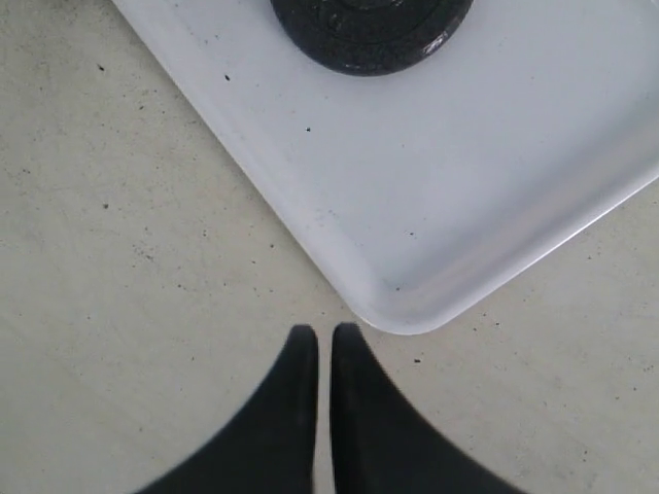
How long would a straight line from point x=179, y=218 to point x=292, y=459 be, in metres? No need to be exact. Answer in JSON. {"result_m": 0.21}
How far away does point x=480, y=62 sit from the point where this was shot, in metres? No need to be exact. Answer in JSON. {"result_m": 0.23}
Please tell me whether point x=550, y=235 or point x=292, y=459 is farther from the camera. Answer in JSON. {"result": "point x=550, y=235"}
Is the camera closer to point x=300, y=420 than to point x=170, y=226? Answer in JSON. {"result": true}
